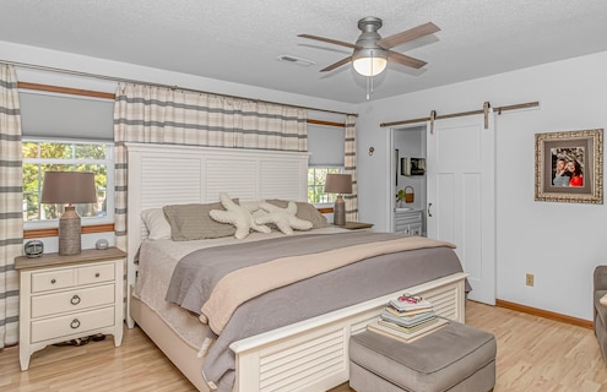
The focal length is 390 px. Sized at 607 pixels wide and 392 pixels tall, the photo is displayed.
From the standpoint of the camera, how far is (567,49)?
3.17 meters

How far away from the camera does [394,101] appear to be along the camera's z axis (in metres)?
5.10

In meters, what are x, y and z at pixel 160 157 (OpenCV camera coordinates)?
(-1.39, -0.38, 3.90)

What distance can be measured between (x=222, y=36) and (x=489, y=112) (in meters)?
2.83

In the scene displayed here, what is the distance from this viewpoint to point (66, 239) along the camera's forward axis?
3209mm

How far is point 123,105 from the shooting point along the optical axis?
3.71 m

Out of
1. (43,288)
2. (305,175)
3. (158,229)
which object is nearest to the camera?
(43,288)

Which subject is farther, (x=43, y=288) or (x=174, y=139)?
(x=174, y=139)

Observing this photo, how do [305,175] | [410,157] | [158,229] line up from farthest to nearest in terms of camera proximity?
[410,157], [305,175], [158,229]

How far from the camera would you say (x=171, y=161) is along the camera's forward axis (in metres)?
3.97

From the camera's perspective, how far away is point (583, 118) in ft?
11.1

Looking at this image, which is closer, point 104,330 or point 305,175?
point 104,330

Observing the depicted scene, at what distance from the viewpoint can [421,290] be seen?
2854 mm

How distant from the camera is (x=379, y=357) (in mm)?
2178

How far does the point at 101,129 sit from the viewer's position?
3.70m

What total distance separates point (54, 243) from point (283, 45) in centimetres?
257

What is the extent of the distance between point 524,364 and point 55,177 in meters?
3.74

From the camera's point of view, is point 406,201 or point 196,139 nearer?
point 196,139

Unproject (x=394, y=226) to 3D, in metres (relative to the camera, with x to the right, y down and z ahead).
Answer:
(1.27, 0.41, 5.38)

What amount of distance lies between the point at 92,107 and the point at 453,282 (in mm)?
3514

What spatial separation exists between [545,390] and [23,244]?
400 centimetres

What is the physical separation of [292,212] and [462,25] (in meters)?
2.38

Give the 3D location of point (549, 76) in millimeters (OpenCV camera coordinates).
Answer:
(2368, -1149, 3566)
